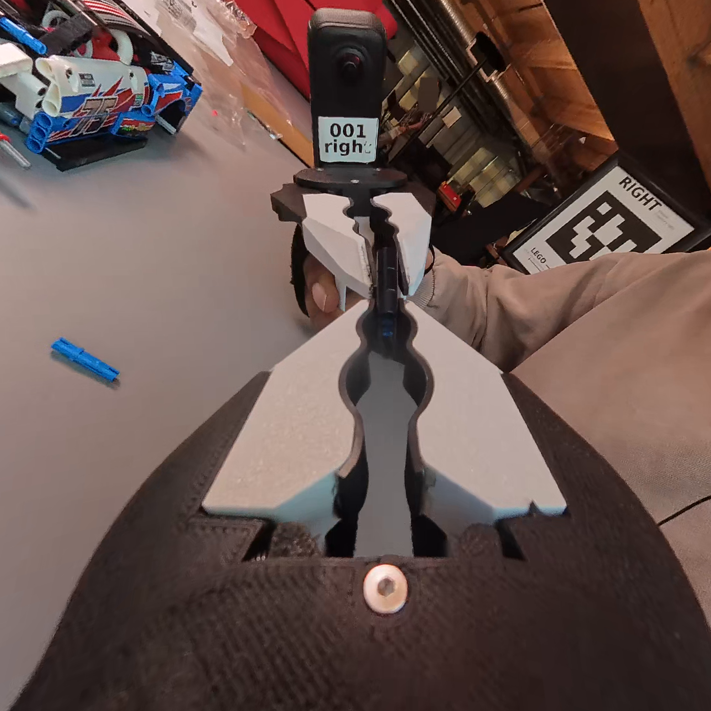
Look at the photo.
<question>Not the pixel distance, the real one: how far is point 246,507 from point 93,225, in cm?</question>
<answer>Somewhere around 21 centimeters.</answer>
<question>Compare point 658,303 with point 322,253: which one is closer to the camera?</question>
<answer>Point 322,253 is nearer the lens.</answer>
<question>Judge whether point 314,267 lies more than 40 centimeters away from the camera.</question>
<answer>No</answer>
